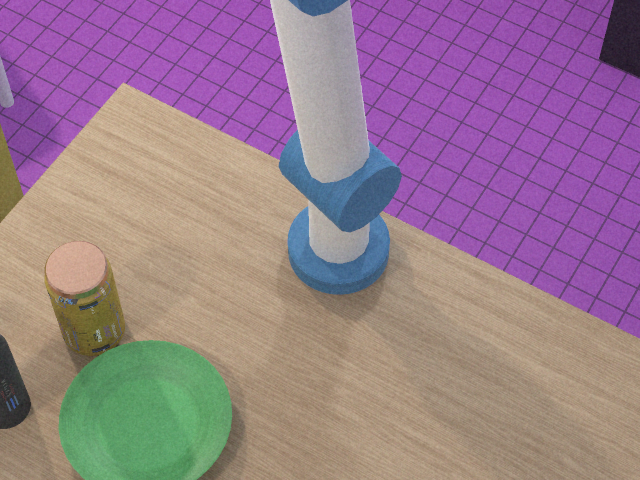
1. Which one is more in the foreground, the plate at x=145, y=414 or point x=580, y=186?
the plate at x=145, y=414
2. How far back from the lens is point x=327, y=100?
1.43 metres
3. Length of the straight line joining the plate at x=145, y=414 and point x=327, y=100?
0.48 metres
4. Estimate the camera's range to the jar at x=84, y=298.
1.59 metres
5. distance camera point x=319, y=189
1.59 metres
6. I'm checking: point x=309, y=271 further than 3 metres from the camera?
nope
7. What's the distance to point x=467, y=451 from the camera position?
1.63 metres
